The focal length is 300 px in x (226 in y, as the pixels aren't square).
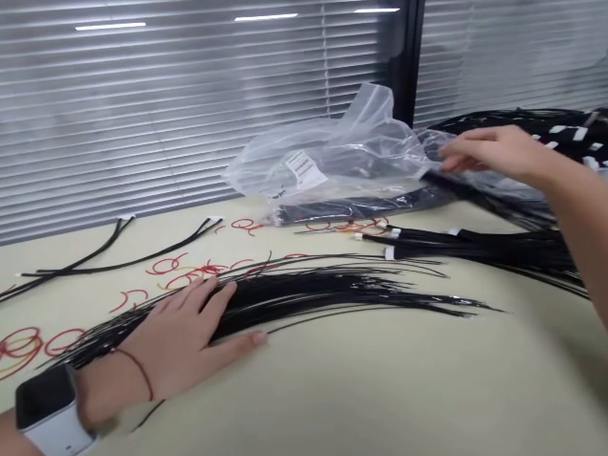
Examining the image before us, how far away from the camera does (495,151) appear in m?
0.312

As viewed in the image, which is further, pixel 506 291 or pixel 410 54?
pixel 410 54

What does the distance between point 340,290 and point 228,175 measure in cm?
30.7

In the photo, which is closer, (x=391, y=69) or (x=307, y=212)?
(x=307, y=212)

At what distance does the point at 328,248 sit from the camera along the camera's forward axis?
15.59 inches

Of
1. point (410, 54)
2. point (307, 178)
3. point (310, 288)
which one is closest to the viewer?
point (310, 288)

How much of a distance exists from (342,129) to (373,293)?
29.5 centimetres

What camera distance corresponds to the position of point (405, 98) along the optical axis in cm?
64.8

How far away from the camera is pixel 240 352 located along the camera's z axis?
246mm

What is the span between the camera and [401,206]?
18.27 inches

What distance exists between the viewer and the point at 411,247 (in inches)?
15.22

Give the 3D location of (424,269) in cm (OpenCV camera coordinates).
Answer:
(12.2, 5.7, 35.1)

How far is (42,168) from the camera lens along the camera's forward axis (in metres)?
0.461

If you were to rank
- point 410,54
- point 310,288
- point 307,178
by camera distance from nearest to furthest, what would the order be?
point 310,288 → point 307,178 → point 410,54

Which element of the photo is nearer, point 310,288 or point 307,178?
point 310,288

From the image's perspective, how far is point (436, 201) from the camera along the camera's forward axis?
47.1cm

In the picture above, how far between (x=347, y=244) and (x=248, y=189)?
24.2cm

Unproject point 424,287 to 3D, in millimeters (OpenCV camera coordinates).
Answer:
(112, 74, 323)

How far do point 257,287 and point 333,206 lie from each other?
21.6 centimetres

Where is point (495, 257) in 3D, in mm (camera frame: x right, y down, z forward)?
(196, 39, 364)

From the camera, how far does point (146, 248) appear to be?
41.6cm

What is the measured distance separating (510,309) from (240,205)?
39.1 centimetres

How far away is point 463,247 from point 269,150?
1.089ft
